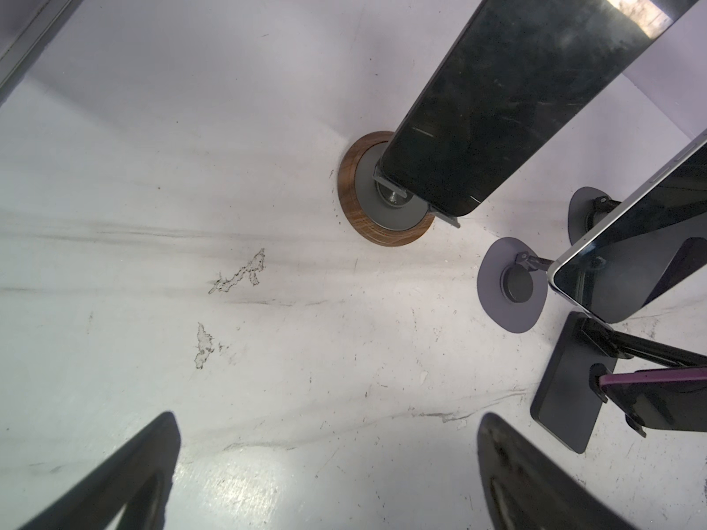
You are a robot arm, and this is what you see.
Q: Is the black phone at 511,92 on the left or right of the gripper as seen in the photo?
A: right
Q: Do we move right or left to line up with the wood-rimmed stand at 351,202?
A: right
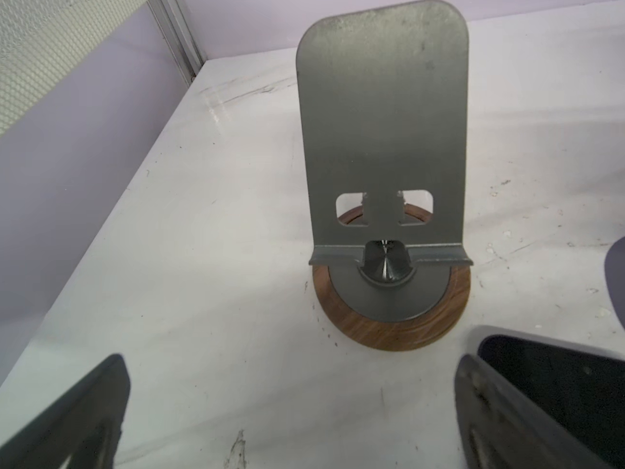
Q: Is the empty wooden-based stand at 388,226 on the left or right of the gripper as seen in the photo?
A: right
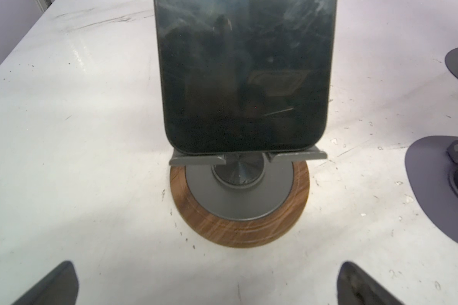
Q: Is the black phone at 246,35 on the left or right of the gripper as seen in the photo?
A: right
